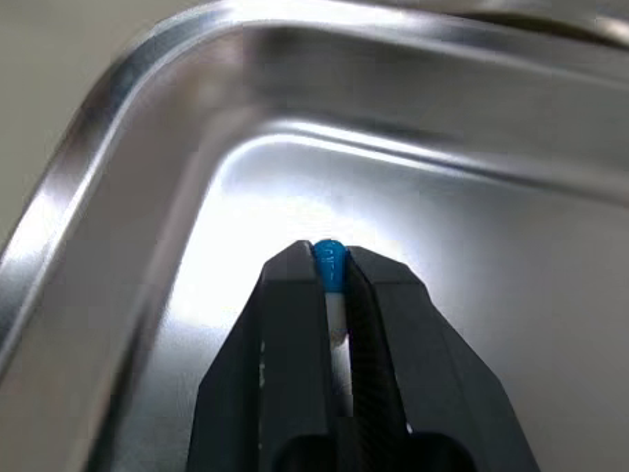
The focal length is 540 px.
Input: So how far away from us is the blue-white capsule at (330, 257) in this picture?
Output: about 10.1 centimetres
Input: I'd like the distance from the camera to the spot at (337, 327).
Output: about 9.7 centimetres
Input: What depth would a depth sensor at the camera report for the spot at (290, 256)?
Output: about 9.2 centimetres
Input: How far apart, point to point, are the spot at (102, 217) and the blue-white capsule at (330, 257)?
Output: about 4.9 centimetres
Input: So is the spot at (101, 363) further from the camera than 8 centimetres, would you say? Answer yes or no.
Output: yes
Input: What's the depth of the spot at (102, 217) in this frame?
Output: about 11.1 centimetres
